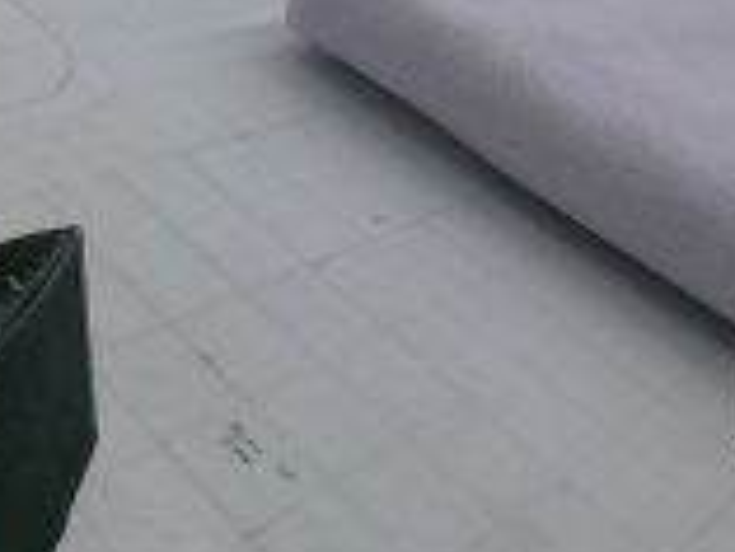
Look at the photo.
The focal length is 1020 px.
farthest of the spot at pixel (554, 109) and the spot at pixel (404, 530) ... the spot at pixel (554, 109)
distance from the spot at pixel (194, 133) to the spot at pixel (390, 226) ... 0.057 m
depth at the spot at pixel (194, 133) ... 0.258 m
nearest to cam (the spot at pixel (610, 498)|the spot at pixel (390, 226)) ... the spot at pixel (610, 498)
depth of the spot at pixel (540, 189) ... 0.263 m
